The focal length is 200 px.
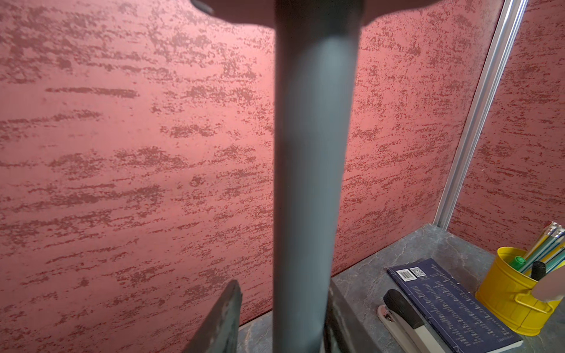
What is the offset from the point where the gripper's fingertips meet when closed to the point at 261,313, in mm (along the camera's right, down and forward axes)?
(-39, 215, 310)

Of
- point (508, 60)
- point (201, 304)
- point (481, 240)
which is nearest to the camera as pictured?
point (201, 304)

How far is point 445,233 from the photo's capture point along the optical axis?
0.634m

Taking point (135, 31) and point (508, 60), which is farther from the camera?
point (508, 60)

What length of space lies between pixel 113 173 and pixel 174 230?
9.5 centimetres

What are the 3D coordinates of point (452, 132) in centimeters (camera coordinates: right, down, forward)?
(48.9, -11.3, 56.2)

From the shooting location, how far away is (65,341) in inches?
9.61

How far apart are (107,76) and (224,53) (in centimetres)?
11.5

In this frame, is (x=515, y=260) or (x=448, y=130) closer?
(x=515, y=260)

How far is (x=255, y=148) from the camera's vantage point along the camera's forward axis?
0.279 metres

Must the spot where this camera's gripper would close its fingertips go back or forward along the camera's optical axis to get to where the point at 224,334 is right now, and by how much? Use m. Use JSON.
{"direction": "back", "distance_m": 0.026}

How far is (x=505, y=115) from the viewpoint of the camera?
53.7 cm

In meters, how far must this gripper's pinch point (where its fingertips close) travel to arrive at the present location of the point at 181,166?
0.198

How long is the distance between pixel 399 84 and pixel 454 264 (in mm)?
470

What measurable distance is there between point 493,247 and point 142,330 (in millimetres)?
902

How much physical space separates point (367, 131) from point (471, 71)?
38.7 centimetres

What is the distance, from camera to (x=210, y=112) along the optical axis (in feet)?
0.775

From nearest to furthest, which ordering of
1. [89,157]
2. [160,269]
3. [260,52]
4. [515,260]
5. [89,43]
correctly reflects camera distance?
[89,43], [89,157], [260,52], [160,269], [515,260]

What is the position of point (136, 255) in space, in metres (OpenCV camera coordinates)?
(-0.182, 0.096, 0.251)

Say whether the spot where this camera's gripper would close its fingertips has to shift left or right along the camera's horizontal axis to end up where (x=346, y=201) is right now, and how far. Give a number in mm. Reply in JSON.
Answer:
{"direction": "right", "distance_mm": 139}

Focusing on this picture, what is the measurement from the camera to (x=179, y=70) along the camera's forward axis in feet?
0.686

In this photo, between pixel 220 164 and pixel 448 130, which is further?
pixel 448 130

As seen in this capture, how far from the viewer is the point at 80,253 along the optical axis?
0.222 meters

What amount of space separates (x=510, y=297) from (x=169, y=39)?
2.146 ft

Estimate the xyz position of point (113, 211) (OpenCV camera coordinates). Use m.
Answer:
(-0.188, 0.038, 0.223)

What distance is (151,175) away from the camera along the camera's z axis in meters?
0.229

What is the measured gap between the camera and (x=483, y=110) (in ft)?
1.818
